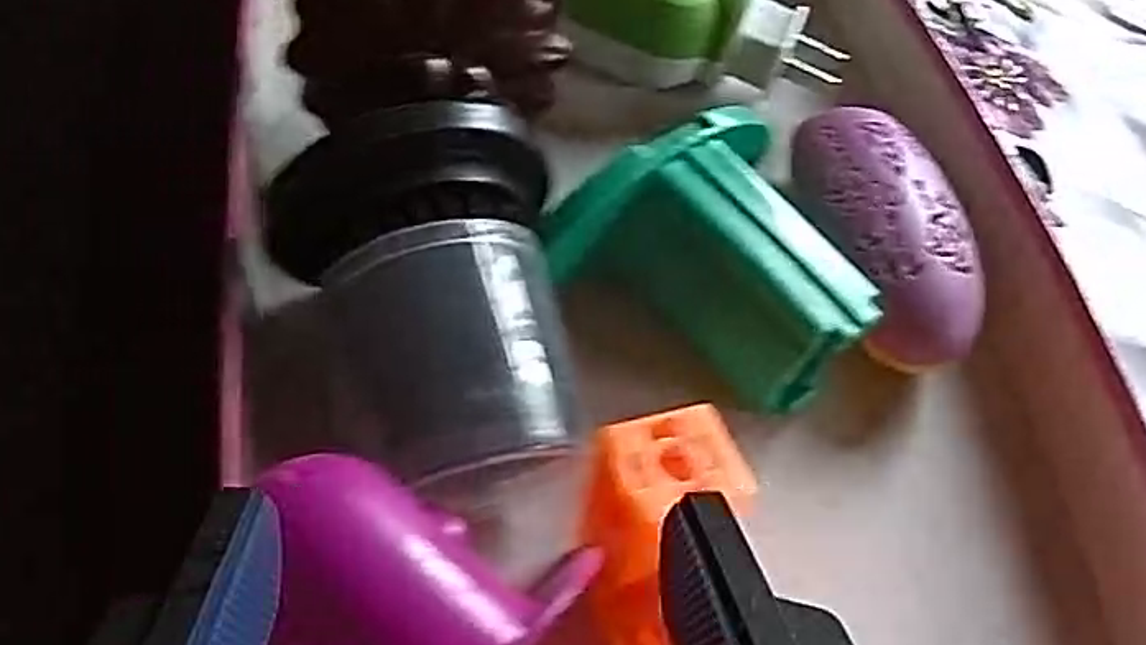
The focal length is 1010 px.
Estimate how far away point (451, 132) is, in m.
0.187
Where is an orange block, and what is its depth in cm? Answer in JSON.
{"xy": [660, 458], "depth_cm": 16.3}
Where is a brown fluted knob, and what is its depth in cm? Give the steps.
Pixel: (423, 4)
Edge pixels: (298, 22), (556, 11)
Size in the image = √((556 − 298)² + (22 − 11)²) = 258 px
True size ≈ 5.8 cm
Depth = focal length × true size ÷ size in the image = 1010 × 5.8 ÷ 258 = 22.7 cm
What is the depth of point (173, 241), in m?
0.238
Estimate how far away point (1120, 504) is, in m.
0.189
